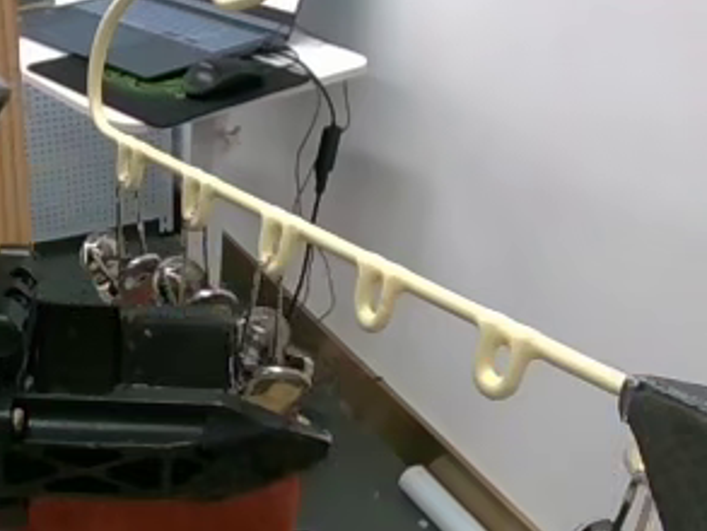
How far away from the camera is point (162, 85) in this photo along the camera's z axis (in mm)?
1117

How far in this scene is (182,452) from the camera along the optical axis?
0.189 m

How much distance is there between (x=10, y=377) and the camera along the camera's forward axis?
0.635 feet

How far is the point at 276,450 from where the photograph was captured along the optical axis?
19.8cm

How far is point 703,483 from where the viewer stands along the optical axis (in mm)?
94

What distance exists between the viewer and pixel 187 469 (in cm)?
19.5

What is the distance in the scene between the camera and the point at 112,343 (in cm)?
21.1
